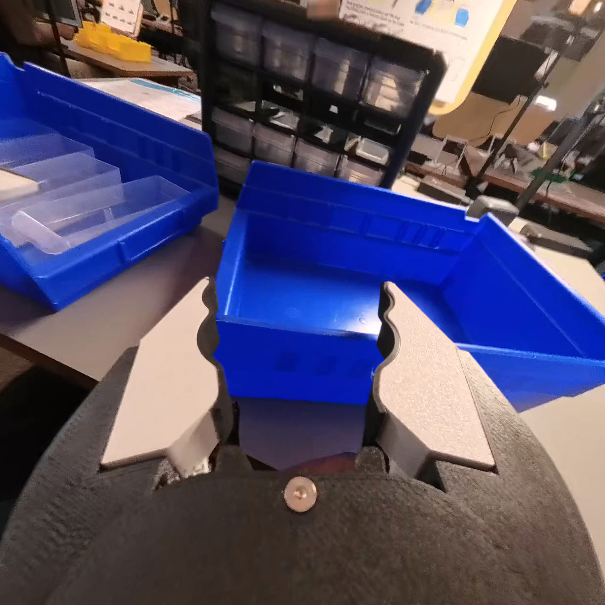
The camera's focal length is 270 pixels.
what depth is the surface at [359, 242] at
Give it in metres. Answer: approx. 0.327 m
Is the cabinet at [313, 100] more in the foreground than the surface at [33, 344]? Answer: no
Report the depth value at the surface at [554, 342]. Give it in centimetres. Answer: approx. 22.5 cm
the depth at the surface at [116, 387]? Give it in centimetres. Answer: approx. 7.4 cm
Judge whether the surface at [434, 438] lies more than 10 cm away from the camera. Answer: no
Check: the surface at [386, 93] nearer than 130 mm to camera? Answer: no
